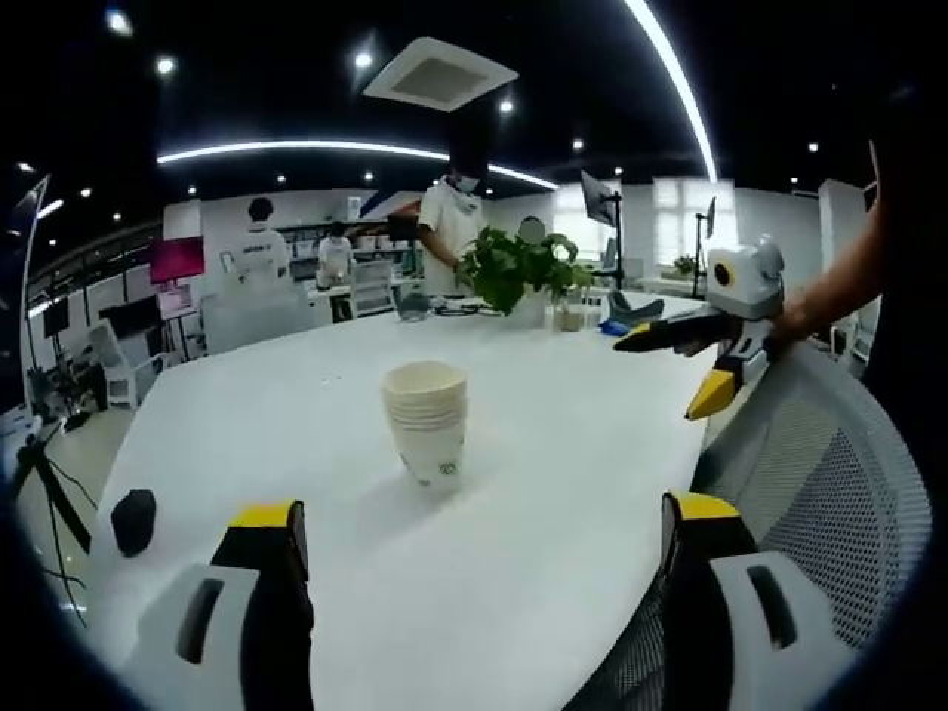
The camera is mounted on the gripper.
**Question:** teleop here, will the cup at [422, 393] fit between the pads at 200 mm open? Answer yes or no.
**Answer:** yes

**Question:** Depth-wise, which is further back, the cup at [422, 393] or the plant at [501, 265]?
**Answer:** plant

